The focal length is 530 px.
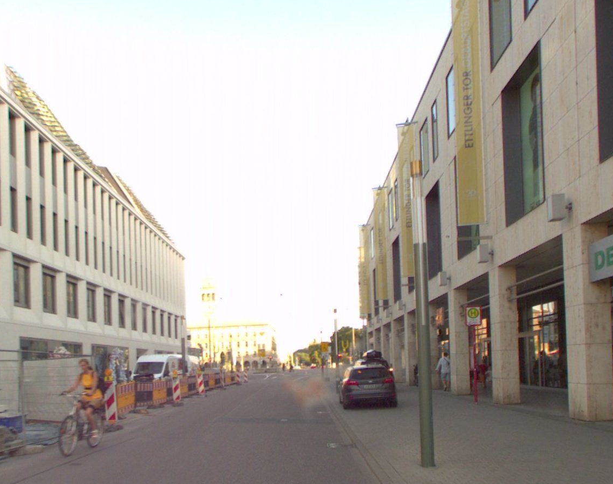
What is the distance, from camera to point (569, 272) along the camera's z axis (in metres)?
13.8

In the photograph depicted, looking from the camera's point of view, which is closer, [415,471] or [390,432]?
[415,471]

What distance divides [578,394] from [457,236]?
10.7 meters

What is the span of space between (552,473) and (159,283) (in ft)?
130

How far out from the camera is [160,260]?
44926 mm

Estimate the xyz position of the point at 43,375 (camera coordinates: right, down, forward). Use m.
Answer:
(-7.45, 3.56, 13.41)

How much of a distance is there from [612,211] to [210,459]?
374 inches

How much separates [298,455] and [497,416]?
280 inches

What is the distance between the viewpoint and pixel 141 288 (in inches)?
1504

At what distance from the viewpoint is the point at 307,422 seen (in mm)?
14185

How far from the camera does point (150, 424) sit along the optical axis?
1357 cm

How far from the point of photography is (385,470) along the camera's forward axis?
747cm

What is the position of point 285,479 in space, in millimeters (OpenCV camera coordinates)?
(-266, 3091, 6687)

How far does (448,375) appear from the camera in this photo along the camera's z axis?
999 inches

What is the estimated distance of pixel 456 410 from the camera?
16050 mm

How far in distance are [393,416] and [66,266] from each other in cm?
1844

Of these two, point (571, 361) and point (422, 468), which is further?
point (571, 361)

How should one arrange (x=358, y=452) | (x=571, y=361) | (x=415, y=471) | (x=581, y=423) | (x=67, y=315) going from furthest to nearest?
1. (x=67, y=315)
2. (x=571, y=361)
3. (x=581, y=423)
4. (x=358, y=452)
5. (x=415, y=471)

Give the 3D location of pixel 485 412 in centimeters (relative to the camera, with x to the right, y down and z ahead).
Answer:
(468, 459, 1508)

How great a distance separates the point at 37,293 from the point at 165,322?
2311 centimetres

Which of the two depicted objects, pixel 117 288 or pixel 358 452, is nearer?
pixel 358 452

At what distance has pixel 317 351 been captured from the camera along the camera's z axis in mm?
47257

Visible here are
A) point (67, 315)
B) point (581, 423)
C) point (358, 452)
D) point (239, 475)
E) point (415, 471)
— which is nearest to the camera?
point (239, 475)
